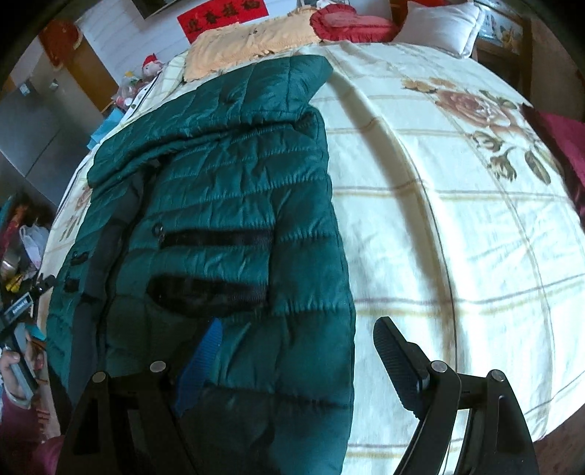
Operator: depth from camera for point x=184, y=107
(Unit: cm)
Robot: Measured from the camera, point x=184, y=107 is 25 cm away.
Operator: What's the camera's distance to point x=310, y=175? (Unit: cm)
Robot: The distance from the camera to point x=310, y=175 is 17 cm.
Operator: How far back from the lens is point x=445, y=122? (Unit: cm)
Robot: From where the picture was taken, point x=445, y=122 is about 21 cm away.
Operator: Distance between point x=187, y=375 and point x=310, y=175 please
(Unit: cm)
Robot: The distance from point x=187, y=375 to point x=310, y=175 is 15 cm.
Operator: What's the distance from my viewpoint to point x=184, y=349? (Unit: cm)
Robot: Point x=184, y=349 has a depth from the camera of 8 cm.
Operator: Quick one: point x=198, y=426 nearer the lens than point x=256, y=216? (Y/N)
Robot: Y
